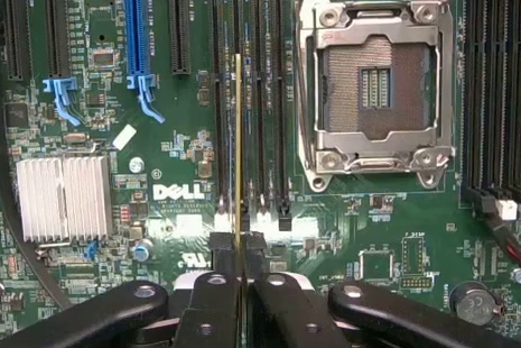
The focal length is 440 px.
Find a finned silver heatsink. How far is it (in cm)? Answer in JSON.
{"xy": [65, 202], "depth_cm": 22.4}
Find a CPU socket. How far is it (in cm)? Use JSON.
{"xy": [374, 79], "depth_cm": 21.7}
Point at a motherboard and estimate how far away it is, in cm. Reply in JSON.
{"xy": [236, 49], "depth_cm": 21.8}
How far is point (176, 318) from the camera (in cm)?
9.9
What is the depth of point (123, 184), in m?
0.230
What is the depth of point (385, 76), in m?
0.217
